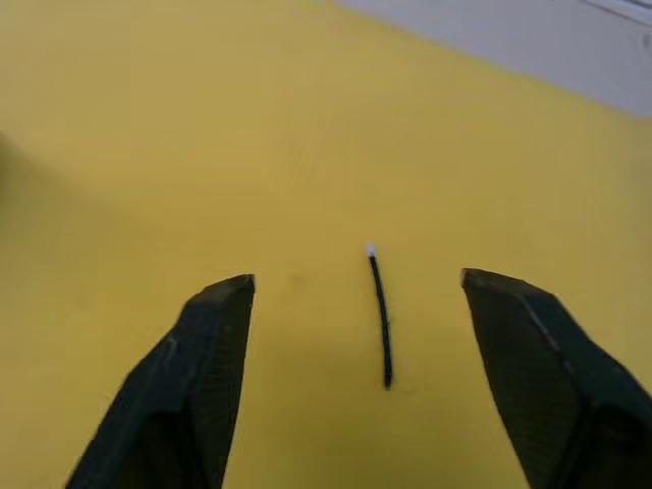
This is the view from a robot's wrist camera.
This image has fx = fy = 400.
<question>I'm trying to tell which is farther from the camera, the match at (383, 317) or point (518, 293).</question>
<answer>the match at (383, 317)</answer>
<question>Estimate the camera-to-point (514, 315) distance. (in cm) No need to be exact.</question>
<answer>around 8 cm</answer>
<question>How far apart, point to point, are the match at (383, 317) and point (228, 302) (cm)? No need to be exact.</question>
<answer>around 8 cm</answer>
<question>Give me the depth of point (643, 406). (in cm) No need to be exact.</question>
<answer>around 6 cm</answer>
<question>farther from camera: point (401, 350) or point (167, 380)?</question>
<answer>point (401, 350)</answer>
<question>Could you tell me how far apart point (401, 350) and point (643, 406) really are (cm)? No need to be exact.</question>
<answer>around 9 cm</answer>
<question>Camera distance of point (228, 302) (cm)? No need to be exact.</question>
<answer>around 8 cm</answer>
